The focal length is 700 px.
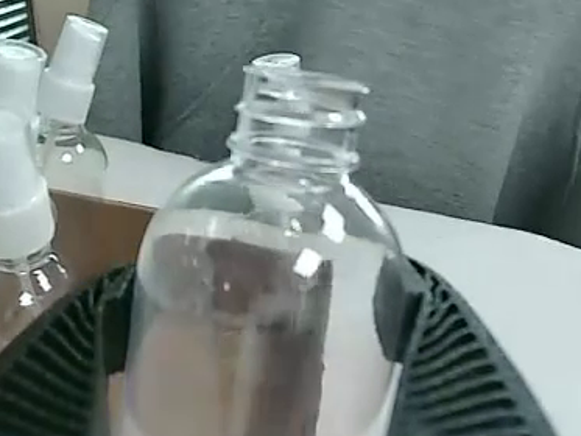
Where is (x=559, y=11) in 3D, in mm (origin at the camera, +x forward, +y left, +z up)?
(445, -170, 131)

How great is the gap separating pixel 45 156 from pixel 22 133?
0.098 metres

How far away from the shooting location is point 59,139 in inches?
11.41

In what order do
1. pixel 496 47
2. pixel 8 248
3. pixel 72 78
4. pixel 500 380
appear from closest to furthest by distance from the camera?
1. pixel 500 380
2. pixel 8 248
3. pixel 72 78
4. pixel 496 47

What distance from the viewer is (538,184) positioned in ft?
1.722

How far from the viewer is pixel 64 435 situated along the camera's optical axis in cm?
8.8

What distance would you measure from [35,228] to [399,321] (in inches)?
5.07

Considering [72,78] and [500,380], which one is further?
[72,78]

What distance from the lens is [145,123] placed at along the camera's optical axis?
1.914ft

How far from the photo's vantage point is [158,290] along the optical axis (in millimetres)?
116

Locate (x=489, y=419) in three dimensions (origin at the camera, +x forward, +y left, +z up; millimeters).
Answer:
(92, -25, -25)

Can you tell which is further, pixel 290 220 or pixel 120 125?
pixel 120 125

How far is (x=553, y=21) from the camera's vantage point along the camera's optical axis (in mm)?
447

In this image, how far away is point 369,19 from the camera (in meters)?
0.468

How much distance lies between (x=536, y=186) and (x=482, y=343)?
44.9 cm

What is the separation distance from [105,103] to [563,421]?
40.8 cm

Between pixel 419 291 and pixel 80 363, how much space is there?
57 millimetres

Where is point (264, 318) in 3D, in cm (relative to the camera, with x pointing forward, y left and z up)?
(11.2, 0.4, -1.6)

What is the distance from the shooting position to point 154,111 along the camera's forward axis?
57.2cm

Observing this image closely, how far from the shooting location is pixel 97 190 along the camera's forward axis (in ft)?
1.037

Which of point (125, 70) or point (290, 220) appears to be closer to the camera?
point (290, 220)

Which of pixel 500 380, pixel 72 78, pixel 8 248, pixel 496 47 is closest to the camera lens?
pixel 500 380
